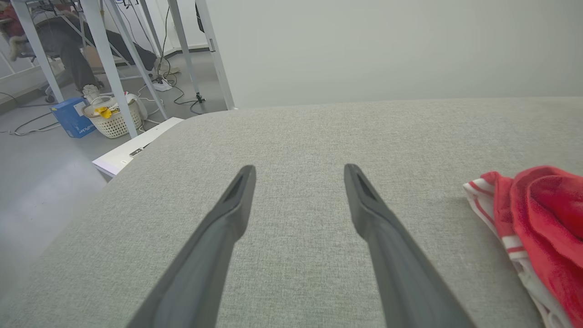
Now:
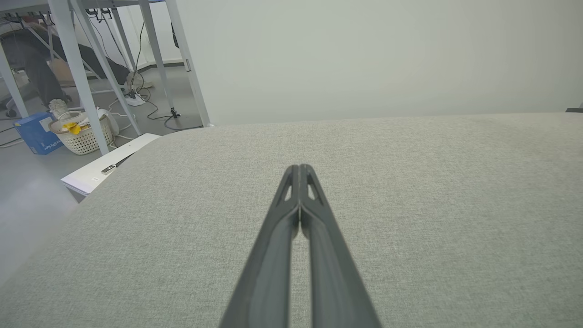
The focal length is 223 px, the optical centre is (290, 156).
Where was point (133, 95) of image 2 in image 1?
[160, 81]
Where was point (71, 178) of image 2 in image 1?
[101, 160]
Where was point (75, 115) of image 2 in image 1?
[106, 100]
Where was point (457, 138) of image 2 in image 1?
[525, 123]
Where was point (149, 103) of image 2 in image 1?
[175, 88]
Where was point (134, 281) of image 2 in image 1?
[154, 277]
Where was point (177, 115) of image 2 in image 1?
[203, 100]
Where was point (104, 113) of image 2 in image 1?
[132, 98]
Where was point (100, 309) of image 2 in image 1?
[117, 306]
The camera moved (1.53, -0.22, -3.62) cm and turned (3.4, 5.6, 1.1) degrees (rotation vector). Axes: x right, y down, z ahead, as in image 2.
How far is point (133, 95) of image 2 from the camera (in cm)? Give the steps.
Same point in image 1: (160, 81)
Lens distortion: small
Without the rotation = (160, 81) rotated by (-3.4, -5.6, -1.1) degrees = (130, 94)
Parallax in x = 130 - 133 = -3 px, too small to triangulate
Estimated depth ≈ 177.1 cm
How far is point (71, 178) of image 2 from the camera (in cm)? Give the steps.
Same point in image 1: (101, 160)
Lens distortion: too large to triangulate
Estimated depth ≈ 66.1 cm
